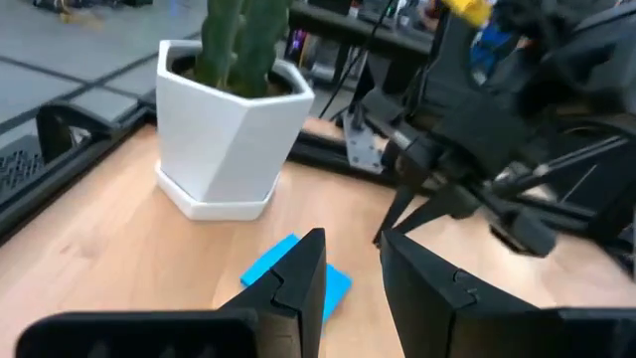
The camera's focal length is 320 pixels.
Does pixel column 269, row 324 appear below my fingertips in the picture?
yes

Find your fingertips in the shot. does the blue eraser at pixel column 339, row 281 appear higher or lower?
lower

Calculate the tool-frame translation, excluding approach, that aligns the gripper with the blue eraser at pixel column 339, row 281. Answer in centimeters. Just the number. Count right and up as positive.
[0.7, -13.0]

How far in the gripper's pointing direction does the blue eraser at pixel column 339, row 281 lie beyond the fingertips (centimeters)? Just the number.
14.8

